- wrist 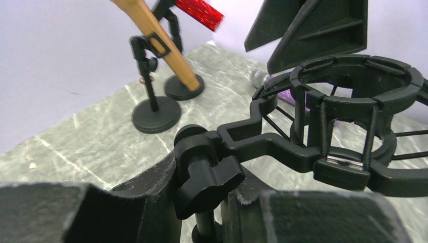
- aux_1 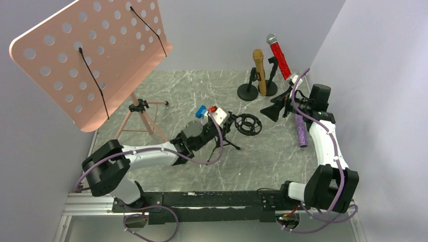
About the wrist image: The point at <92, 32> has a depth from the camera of 499 mm.
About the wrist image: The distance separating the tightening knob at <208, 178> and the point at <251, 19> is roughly 665 mm.
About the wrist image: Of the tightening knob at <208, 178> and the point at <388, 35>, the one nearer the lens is the tightening knob at <208, 178>.
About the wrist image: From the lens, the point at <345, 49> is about 190 mm away.
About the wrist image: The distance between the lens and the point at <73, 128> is 504 mm.
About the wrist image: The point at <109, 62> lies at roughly 558 mm from the camera.
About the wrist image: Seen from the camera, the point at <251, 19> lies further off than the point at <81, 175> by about 236 mm.
